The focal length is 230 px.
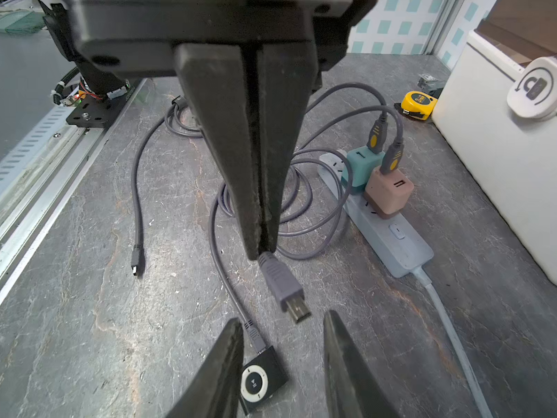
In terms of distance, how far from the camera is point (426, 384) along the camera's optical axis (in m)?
0.207

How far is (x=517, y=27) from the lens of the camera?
27.4 cm

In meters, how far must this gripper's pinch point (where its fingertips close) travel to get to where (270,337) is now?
0.143

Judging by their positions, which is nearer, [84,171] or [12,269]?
[12,269]

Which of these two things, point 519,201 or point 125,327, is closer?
point 125,327

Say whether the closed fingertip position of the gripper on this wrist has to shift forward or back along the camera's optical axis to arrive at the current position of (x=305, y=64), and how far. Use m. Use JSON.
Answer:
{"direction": "back", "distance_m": 0.018}

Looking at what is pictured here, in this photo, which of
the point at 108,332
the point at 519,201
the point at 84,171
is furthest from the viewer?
the point at 84,171

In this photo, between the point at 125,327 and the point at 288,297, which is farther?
the point at 125,327

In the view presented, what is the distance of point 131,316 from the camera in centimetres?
22.9

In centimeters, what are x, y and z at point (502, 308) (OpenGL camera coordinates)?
(23.4, -9.6, -24.6)

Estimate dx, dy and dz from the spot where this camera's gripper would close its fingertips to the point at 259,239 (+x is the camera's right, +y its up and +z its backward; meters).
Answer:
(-0.009, 0.036, -0.008)

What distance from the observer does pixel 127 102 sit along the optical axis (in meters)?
0.435

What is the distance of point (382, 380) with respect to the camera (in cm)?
20.7

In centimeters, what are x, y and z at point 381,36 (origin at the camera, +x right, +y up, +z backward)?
(29.4, 45.9, -65.4)

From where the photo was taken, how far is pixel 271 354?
20.7 cm

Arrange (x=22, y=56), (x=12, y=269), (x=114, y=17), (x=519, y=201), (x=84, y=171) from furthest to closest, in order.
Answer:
1. (x=22, y=56)
2. (x=84, y=171)
3. (x=519, y=201)
4. (x=12, y=269)
5. (x=114, y=17)

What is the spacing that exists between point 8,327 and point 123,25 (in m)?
0.300

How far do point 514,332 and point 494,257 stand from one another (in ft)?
0.262

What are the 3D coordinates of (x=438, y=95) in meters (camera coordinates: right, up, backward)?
(0.329, 0.219, -0.475)

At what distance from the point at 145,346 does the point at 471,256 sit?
362 mm

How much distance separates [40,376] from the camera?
20.0 cm

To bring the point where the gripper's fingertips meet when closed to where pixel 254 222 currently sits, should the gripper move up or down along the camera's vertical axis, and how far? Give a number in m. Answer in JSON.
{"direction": "up", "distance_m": 0.043}

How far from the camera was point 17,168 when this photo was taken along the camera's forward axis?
33.0cm

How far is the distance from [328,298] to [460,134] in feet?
1.060

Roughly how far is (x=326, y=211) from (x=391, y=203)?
3.34 inches

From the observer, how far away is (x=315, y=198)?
0.322 metres

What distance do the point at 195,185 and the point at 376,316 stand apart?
26.6 centimetres
